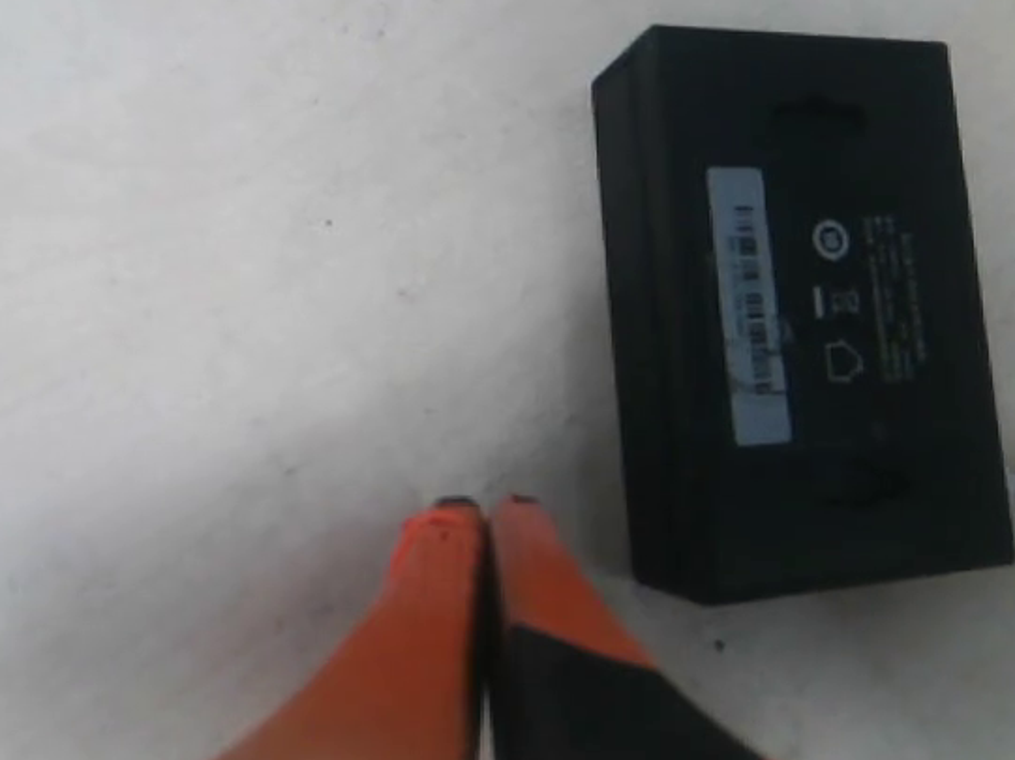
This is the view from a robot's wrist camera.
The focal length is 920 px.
Prompt: Which one is physically bigger: the white label located at x=762, y=421, or the black network box?
Response: the black network box

Prompt: I'm curious how wide the black network box is. (Unit: cm)
Response: 5.5 cm

Prompt: Guess how far the white label located at x=762, y=421 is from the lens. (Unit: cm)
Response: 12.9 cm

